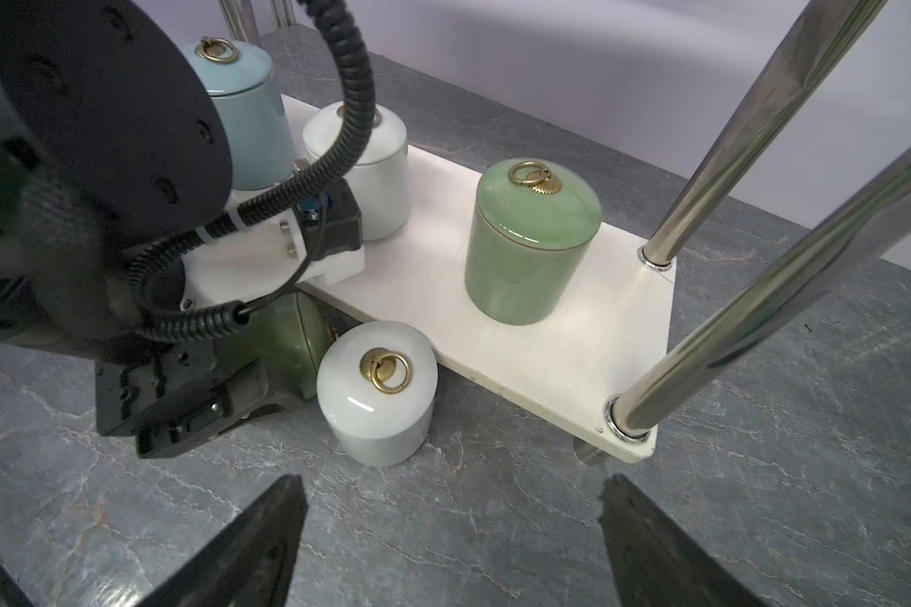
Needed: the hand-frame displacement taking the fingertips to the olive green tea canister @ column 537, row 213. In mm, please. To get to the olive green tea canister @ column 537, row 213: 50 millimeters to the right, 40 millimeters up and 143 millimeters forward.
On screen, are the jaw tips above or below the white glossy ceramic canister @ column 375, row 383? In the picture, the jaw tips are below the white glossy ceramic canister @ column 375, row 383.
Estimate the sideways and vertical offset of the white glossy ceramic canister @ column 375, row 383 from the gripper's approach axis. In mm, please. The alignment correction needed for the white glossy ceramic canister @ column 375, row 383 in gripper coordinates is 44 millimeters to the left and 42 millimeters down.
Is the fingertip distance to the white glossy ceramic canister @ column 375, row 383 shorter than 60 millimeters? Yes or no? no
